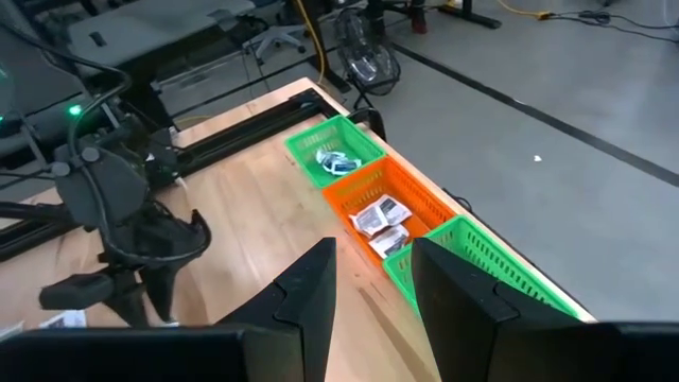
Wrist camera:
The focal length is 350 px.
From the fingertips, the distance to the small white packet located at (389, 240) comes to 34.6 cm.
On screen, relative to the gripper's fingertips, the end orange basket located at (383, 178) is higher.
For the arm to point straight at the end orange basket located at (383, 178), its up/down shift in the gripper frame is 10.6 cm down.
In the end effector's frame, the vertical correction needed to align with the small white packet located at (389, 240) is 16.2 cm down.
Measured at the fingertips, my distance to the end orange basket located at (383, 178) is 40.5 cm.
